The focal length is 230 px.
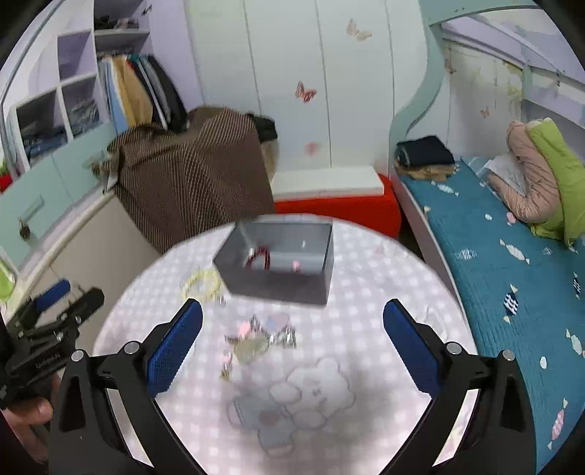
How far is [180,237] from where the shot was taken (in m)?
0.847

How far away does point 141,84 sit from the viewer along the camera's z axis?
739 mm

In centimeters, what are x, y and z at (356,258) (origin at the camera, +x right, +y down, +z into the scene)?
(9.7, 3.2, 33.2)

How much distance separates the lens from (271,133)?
1.139m

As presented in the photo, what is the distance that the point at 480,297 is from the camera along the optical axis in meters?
0.485

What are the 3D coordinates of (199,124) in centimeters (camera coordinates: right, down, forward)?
(-47.5, -57.7, 97.7)

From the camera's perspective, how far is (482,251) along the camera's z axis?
1.997 ft

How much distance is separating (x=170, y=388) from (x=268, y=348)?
0.141m

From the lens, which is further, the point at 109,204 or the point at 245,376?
the point at 109,204

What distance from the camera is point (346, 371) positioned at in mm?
207

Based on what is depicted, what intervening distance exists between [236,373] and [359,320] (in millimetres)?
160

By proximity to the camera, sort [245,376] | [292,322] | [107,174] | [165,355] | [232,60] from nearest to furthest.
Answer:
[165,355] → [245,376] → [292,322] → [107,174] → [232,60]

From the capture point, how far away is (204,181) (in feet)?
2.175

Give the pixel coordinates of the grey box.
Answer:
(278, 263)

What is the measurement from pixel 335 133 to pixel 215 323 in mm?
1256

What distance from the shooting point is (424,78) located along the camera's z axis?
890 millimetres

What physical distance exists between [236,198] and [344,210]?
0.586 metres

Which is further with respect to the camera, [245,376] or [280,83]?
[280,83]
